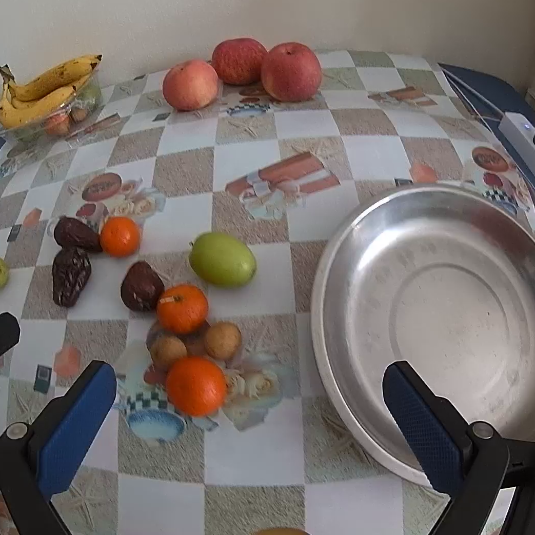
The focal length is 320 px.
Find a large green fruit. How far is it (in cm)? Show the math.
Position in the image: (222, 259)
Edges: (190, 249), (256, 271)
Size in pixels = √((256 − 190)² + (271 − 249)²) = 70 px
Real size ≈ 4.9 cm
Distance = focal length × real size ÷ size in pixels = 320 × 4.9 ÷ 70 = 22.4 cm
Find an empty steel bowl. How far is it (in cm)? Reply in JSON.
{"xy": [444, 316], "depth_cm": 20.1}
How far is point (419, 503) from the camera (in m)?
0.140
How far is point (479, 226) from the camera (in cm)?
21.5
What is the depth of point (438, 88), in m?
0.332
